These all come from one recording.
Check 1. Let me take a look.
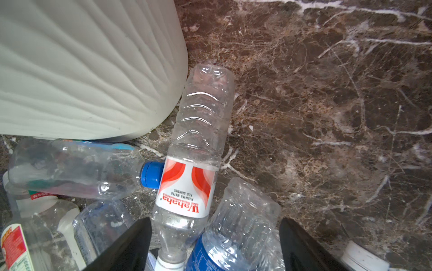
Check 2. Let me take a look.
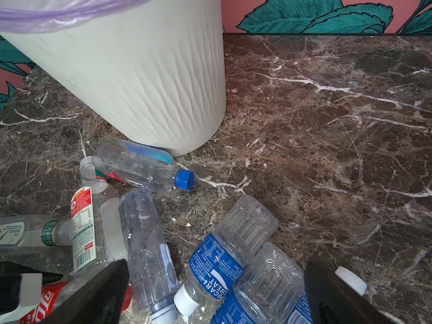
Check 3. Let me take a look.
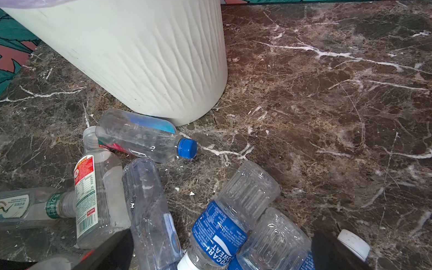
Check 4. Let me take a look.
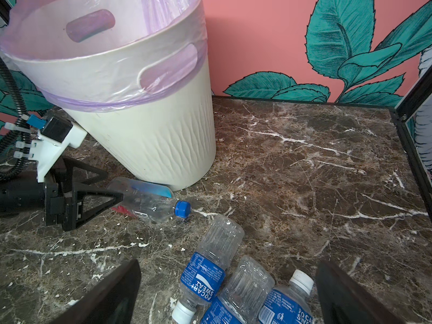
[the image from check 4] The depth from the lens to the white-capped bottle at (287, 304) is 0.241 metres.
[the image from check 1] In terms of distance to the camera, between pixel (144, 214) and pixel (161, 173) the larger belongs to pixel (144, 214).
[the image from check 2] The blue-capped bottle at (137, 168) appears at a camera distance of 0.295 metres.
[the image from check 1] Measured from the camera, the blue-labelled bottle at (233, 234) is 0.149 metres away.
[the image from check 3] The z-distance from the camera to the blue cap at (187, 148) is 0.298 metres.
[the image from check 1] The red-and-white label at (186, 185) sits 0.156 metres from the camera.
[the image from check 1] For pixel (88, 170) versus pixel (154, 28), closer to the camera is pixel (154, 28).
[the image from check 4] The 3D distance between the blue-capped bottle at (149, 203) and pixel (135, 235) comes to 0.069 metres.
